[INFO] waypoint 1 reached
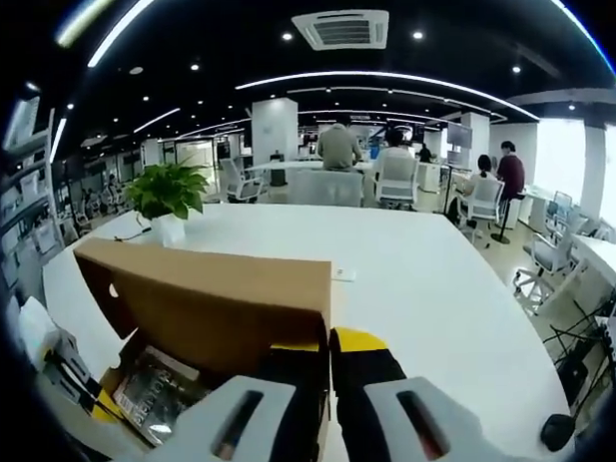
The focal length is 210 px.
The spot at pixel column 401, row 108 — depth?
5.39 meters
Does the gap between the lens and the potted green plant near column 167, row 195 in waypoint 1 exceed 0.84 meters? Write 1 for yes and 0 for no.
0
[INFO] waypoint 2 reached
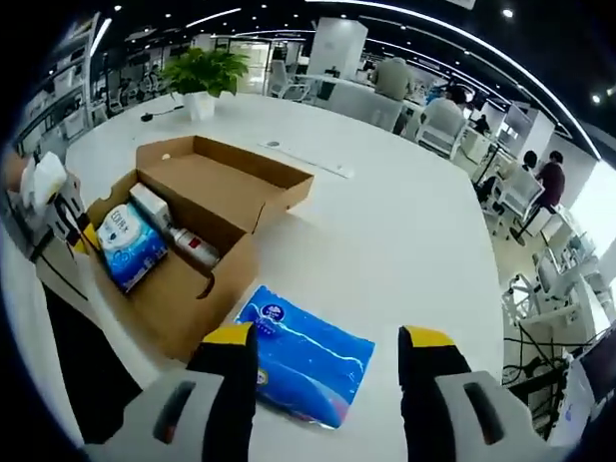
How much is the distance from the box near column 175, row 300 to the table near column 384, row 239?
0.36 meters
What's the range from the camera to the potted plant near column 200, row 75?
0.55 meters
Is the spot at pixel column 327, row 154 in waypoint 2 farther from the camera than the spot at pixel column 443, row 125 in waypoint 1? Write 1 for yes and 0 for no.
0
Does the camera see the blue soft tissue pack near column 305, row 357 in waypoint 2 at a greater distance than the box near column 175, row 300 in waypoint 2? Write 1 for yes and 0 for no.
0
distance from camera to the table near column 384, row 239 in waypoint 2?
0.37 meters
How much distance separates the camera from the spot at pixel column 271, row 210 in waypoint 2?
0.23 meters
